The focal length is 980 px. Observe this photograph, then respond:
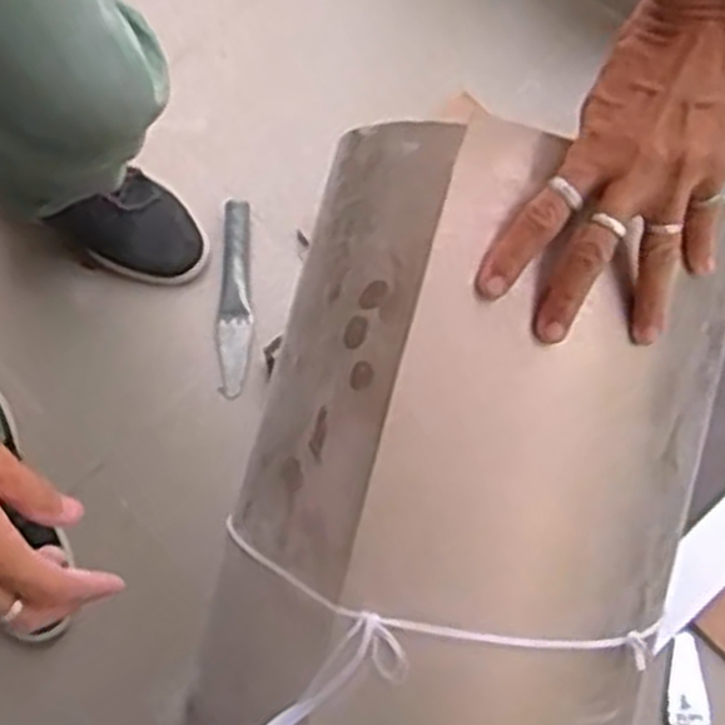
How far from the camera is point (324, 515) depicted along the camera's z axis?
1.794 feet

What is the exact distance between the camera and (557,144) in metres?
0.515

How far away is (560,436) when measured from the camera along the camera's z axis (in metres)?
0.528

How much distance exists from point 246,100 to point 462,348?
2.257 feet

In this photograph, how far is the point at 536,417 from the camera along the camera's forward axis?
525mm

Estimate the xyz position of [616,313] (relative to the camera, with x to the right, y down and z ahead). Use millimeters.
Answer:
(135, -26, 539)

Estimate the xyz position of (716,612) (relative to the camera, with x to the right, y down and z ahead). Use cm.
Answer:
(32.1, 22.8, 90.9)

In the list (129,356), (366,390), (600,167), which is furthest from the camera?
(129,356)

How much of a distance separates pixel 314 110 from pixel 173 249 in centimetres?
23.7

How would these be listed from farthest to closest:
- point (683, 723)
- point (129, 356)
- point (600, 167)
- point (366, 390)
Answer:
1. point (129, 356)
2. point (683, 723)
3. point (366, 390)
4. point (600, 167)

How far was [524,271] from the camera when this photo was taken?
51.1 cm

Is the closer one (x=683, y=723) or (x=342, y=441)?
(x=342, y=441)

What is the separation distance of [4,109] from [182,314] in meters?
0.404

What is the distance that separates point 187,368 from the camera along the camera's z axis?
97.8 centimetres

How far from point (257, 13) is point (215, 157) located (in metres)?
0.207

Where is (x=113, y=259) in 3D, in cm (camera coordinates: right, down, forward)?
(-25.8, -10.6, 100.9)

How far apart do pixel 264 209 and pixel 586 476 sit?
1.978 feet

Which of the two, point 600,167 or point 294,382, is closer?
point 600,167

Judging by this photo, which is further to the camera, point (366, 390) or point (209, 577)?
point (209, 577)

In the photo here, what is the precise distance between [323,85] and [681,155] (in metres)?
0.699

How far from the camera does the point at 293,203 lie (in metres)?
1.057

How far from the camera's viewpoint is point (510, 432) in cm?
52.4

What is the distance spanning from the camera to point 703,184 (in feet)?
1.663
